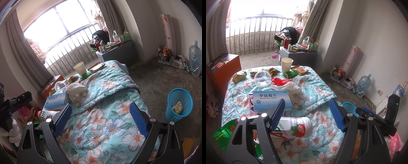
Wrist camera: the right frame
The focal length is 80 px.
> which one is more distant the blue-and-white medicine box at [272, 100] or the white strawberry drink bottle at [294, 127]
Reply in plain English.
Of the blue-and-white medicine box at [272, 100] and the white strawberry drink bottle at [294, 127], the one with the larger depth is the blue-and-white medicine box.
> How far apart, point to point, are the blue-and-white medicine box at [272, 100] and the white strawberry drink bottle at [294, 127]? Measure in cm. Round it. Reply in plain English.
A straight line from the blue-and-white medicine box at [272, 100] to the white strawberry drink bottle at [294, 127] would be 11 centimetres long.
> Based on this photo, what's the distance between the point at [263, 70] and the point at [320, 63]? Measure in cm. Round it. Reply in plain English.
The point at [263, 70] and the point at [320, 63] are 130 centimetres apart.
> Between the point at [310, 39] and the point at [317, 134], how far is it? Measure in cm. Round it. Reply in plain English.
The point at [317, 134] and the point at [310, 39] sit about 139 centimetres from each other.
